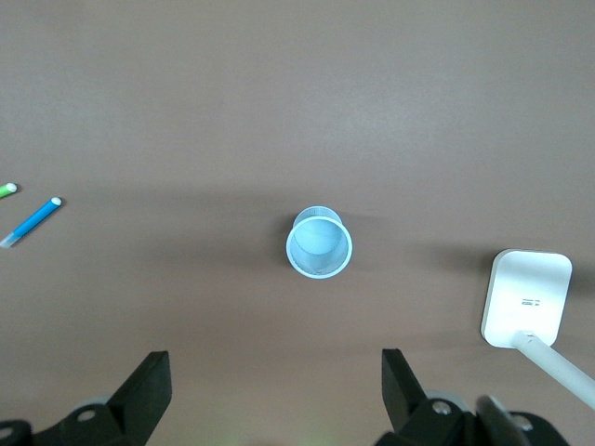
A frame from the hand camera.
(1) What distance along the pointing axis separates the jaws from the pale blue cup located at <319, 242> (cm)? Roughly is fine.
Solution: 42 centimetres.
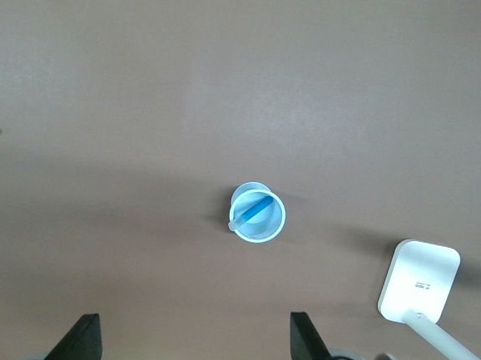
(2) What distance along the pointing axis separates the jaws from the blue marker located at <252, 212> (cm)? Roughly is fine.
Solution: 40 centimetres.
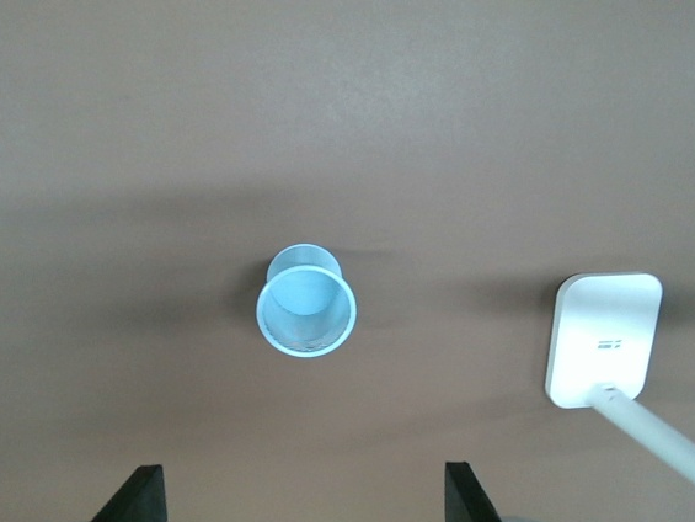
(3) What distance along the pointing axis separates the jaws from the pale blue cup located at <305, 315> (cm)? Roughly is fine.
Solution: 37 centimetres.
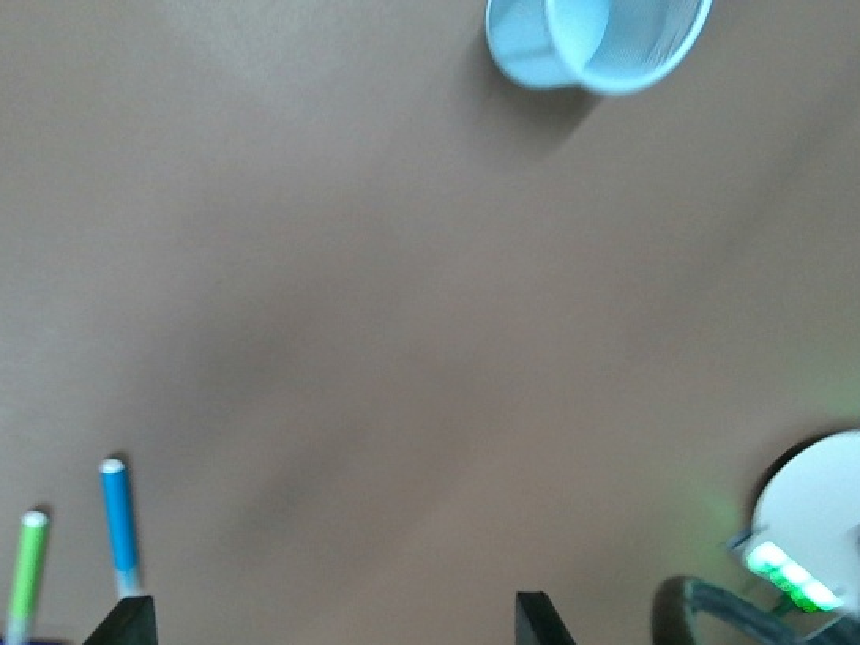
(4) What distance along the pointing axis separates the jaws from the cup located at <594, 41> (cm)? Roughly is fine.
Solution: 25 centimetres.
